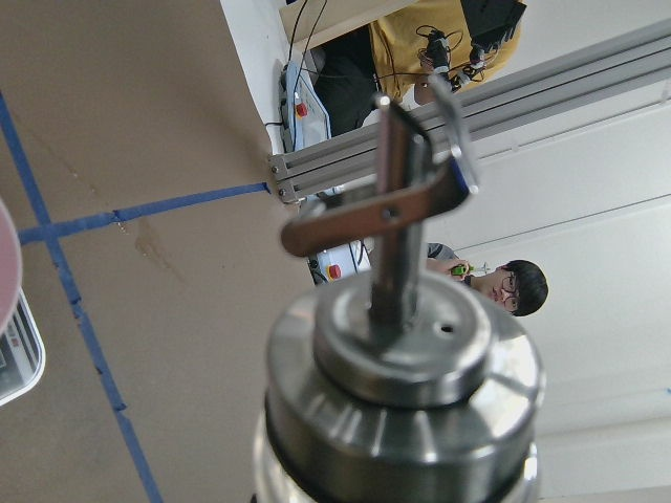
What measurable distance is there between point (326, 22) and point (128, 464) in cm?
117.5

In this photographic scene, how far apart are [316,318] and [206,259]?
13.15 inches

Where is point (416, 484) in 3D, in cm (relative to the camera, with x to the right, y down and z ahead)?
(2.2, 6.4, 13.2)

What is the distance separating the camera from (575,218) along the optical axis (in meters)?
2.394

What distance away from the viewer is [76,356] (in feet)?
1.028

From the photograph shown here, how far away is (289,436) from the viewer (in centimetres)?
14.7

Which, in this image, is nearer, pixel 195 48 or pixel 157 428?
pixel 157 428

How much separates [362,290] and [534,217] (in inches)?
97.93

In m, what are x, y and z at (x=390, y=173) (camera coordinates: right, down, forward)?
(0.016, -0.023, 0.143)

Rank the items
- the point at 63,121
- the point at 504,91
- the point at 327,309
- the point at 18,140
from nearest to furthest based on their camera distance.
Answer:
1. the point at 327,309
2. the point at 18,140
3. the point at 63,121
4. the point at 504,91

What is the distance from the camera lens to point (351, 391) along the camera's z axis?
0.472 ft

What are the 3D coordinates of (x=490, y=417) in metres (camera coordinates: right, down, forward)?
(0.044, 0.048, 0.140)

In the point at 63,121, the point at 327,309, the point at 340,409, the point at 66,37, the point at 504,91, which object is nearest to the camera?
the point at 340,409

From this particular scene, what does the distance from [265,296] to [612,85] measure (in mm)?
457

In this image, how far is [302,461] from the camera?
145 mm

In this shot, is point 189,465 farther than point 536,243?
No

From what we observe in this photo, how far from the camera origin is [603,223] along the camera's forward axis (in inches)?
93.14

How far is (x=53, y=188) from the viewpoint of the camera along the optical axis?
33.2cm

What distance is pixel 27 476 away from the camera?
0.265 m

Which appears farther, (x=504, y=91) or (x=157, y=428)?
(x=504, y=91)

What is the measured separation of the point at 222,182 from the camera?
543mm

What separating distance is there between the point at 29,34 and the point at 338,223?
1.082 feet

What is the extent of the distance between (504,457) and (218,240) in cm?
41.0
